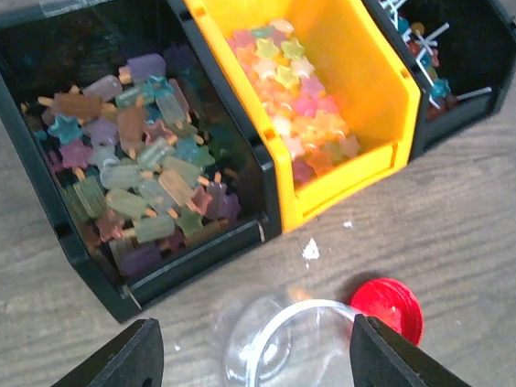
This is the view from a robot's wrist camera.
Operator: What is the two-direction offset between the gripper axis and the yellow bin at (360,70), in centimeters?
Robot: Right by 7.9 cm; up by 5.1 cm.
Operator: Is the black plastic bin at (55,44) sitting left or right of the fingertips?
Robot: Left.
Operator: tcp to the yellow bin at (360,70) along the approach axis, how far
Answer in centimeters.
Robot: 21.9 cm.
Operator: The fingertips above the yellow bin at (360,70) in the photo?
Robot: No.
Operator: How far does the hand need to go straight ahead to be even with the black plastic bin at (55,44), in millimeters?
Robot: 168 mm.
